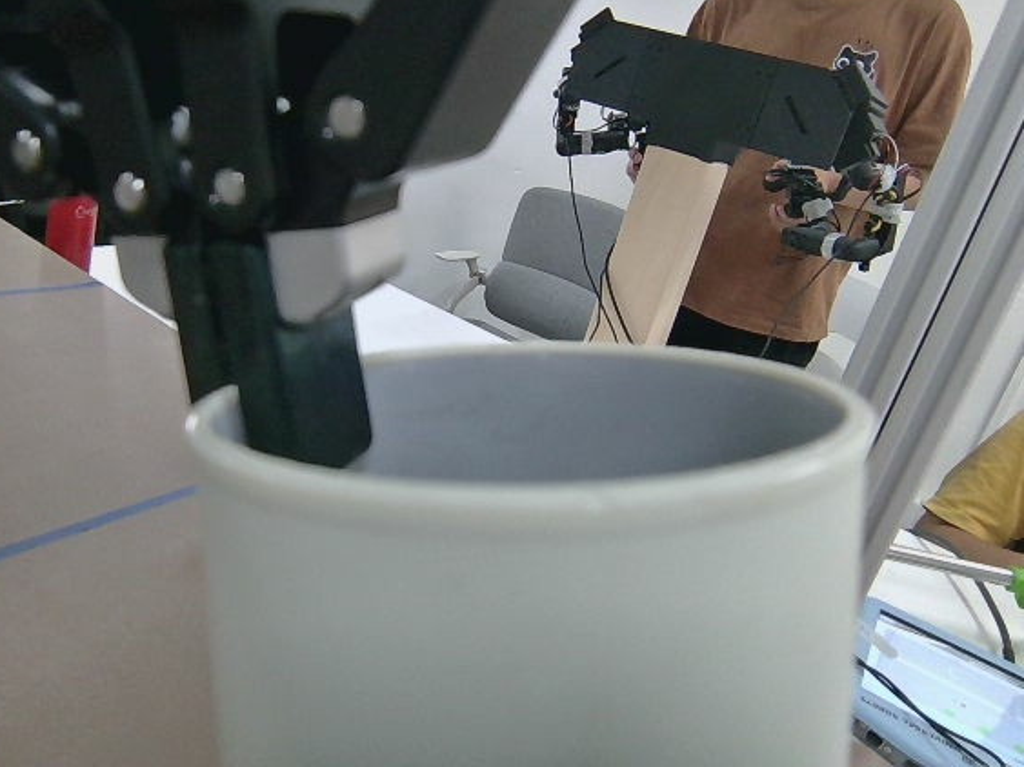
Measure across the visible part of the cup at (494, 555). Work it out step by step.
Actual size ≈ 8.1 cm
Edge pixels: (206, 555), (859, 555)
Apparent size = 859 − 206 = 653 px
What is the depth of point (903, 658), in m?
0.803
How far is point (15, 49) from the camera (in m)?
0.124
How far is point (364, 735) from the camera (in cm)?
8.9
